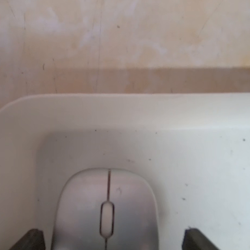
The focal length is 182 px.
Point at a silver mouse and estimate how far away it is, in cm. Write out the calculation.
Location: (102, 191)
Edge pixels: (52, 234), (157, 235)
Apparent size = √((157 - 52)² + (235 - 234)²) = 105 px
Actual size ≈ 5.3 cm
Distance = focal length × actual size / apparent size = 182 × 5.3 / 105 = 9.2 cm
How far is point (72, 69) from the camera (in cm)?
12.3
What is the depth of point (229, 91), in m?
0.126
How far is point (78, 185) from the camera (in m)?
0.096
